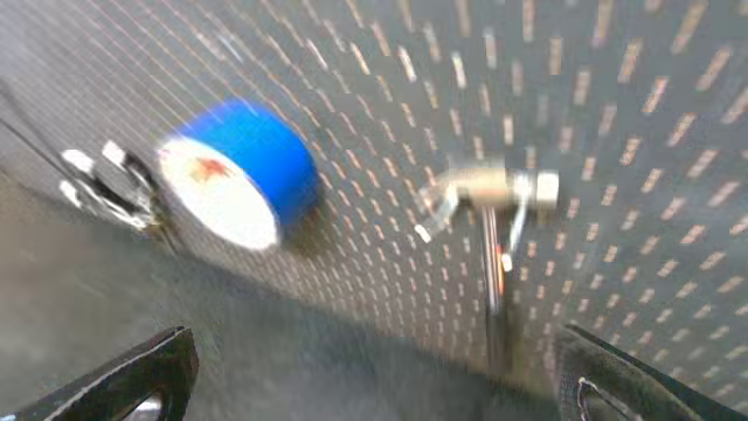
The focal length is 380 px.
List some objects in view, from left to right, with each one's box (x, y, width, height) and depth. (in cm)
gray pegboard: [0, 0, 748, 412]; 13.7 cm
black and silver clamp: [58, 140, 122, 113]; 43.8 cm
blue tape roll: [159, 101, 159, 148]; 22.3 cm
black and silver clamp: [415, 160, 144, 214]; 18.7 cm
metal pegboard hook: [415, 187, 45, 56]; 22.7 cm

